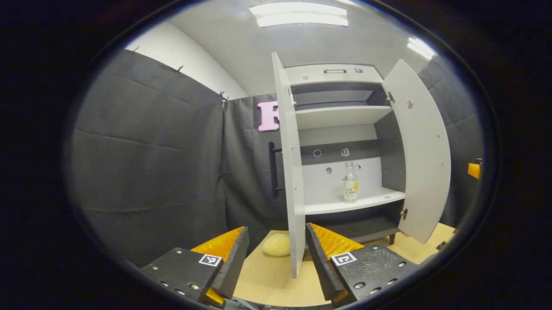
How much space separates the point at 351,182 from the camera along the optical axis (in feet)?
1.704

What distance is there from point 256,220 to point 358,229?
2.535ft

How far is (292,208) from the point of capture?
0.244m

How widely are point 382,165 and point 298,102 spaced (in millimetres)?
676

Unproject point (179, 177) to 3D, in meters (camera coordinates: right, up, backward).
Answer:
(-0.589, -0.144, -0.682)

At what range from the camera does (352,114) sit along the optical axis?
1.853 feet

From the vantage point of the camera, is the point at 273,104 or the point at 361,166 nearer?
the point at 361,166

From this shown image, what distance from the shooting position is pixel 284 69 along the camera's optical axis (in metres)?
0.564

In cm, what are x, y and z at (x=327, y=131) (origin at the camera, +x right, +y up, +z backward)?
(30.8, 16.9, -77.4)

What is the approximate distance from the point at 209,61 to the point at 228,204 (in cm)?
210.3

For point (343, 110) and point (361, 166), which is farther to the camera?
point (361, 166)

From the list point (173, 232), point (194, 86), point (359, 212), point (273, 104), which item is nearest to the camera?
point (173, 232)

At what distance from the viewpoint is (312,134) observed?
0.794 metres

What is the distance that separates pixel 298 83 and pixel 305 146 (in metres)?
0.408

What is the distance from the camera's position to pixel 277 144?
1.097 meters

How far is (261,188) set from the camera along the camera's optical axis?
1.044 metres

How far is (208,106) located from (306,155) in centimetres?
96.2

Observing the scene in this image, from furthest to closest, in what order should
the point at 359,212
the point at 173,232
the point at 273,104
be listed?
the point at 273,104 → the point at 359,212 → the point at 173,232

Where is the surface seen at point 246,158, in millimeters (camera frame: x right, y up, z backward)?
(-243, -14, -1098)

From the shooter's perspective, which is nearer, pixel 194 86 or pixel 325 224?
pixel 325 224

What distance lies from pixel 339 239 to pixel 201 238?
959 mm

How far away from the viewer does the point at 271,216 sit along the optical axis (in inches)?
39.37

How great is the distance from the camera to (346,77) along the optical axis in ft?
1.609
